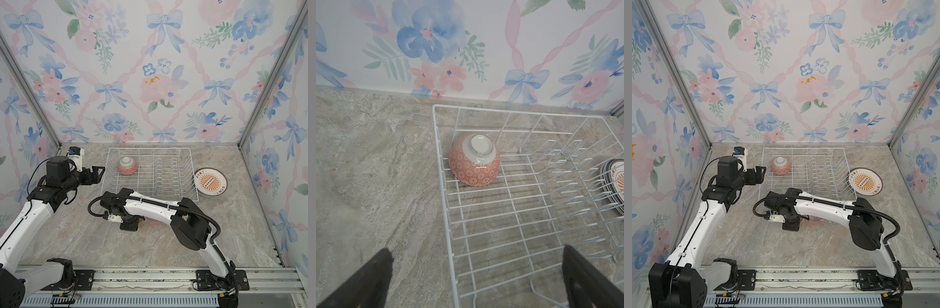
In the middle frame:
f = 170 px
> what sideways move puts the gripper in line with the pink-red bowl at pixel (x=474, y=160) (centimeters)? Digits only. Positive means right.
0.4
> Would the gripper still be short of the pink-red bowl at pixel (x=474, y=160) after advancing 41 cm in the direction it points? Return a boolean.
false
